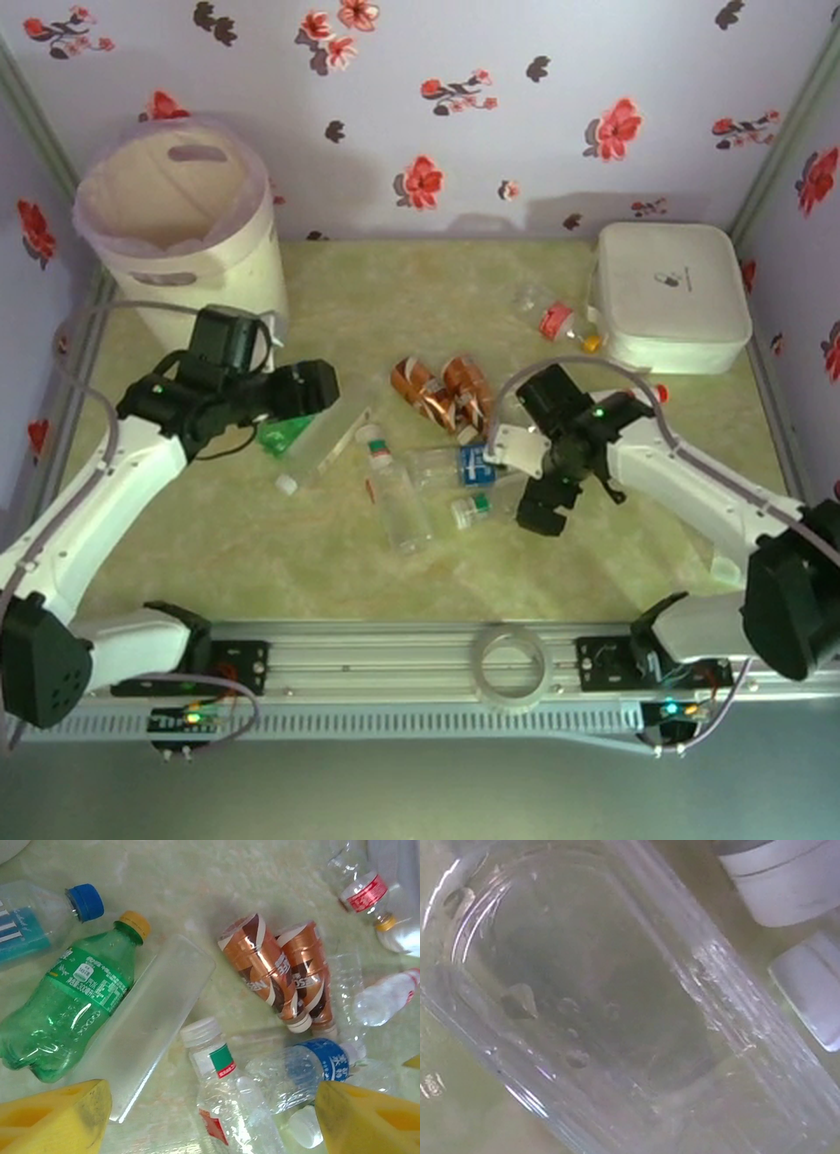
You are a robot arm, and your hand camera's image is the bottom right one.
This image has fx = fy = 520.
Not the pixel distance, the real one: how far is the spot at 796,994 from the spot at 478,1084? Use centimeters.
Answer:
Approx. 10.0 centimeters
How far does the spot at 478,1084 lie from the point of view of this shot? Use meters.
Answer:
Approx. 0.164 meters
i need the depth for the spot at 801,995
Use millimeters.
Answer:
Approx. 141 millimeters
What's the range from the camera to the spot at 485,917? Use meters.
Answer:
Approx. 0.097 meters
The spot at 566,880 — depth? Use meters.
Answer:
Approx. 0.097 meters
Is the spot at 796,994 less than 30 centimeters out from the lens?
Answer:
Yes
